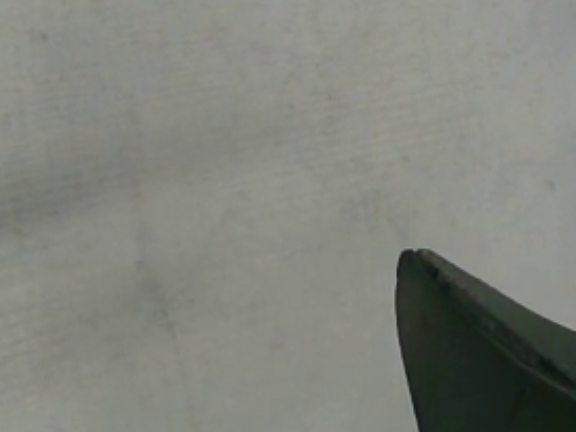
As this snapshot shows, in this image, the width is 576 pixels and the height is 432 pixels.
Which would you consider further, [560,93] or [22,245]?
[560,93]

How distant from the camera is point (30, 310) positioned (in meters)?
0.28

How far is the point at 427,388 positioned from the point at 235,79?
0.20 m

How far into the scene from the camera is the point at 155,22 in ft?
0.97

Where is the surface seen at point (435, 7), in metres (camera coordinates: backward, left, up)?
(-0.348, -0.061, 0.087)

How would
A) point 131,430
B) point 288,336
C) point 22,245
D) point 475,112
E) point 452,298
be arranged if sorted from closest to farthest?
point 452,298, point 22,245, point 131,430, point 288,336, point 475,112

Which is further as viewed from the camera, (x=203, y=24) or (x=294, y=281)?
(x=294, y=281)

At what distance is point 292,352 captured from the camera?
13.19 inches

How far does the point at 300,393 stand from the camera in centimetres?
33.9

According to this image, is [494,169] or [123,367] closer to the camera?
[123,367]

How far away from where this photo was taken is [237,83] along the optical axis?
0.31m

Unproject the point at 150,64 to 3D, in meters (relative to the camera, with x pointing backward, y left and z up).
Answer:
(-0.296, 0.050, 0.055)

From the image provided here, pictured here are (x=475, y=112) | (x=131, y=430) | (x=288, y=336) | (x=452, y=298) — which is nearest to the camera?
(x=452, y=298)

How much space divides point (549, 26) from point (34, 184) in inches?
9.27

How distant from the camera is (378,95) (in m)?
0.34

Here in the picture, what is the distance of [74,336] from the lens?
0.963ft

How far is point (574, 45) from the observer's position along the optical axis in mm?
384

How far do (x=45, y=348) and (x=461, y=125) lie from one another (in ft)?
0.64

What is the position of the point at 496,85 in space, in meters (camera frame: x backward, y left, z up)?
(-0.366, -0.089, 0.057)

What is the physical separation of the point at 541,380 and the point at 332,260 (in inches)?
9.76

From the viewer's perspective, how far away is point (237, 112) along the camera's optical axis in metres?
0.31

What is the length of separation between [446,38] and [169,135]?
0.421ft

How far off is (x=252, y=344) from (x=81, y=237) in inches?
3.19
